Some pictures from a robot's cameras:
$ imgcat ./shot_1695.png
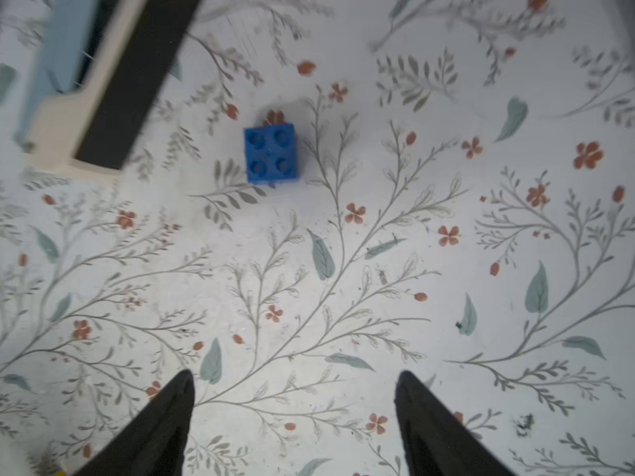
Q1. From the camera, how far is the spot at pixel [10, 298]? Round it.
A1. 20 cm

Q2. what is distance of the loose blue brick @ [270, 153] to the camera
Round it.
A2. 16 cm

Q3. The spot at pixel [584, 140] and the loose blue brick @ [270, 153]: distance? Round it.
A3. 20 cm

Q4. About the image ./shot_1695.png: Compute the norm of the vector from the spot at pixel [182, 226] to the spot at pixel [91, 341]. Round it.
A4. 11 cm

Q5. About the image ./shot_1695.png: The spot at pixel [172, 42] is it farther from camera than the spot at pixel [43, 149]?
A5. yes

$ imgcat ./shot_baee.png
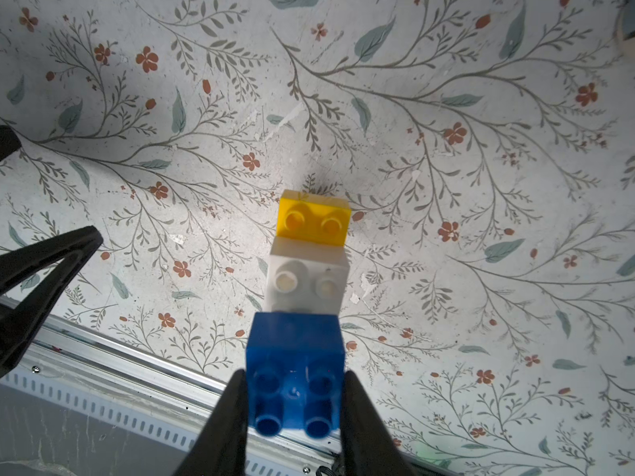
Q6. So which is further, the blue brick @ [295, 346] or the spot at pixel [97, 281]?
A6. the spot at pixel [97, 281]

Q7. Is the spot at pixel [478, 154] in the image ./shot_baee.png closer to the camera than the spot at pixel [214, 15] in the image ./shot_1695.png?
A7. no

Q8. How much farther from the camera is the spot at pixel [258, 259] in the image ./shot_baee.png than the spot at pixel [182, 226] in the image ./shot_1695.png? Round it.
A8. 6 cm

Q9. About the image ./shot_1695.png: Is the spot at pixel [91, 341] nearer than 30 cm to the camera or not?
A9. yes

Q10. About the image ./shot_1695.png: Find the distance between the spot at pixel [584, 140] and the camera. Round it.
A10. 18 cm

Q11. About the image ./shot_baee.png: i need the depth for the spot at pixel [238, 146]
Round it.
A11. 22 cm

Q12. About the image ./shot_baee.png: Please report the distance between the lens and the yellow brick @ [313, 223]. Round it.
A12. 12 cm

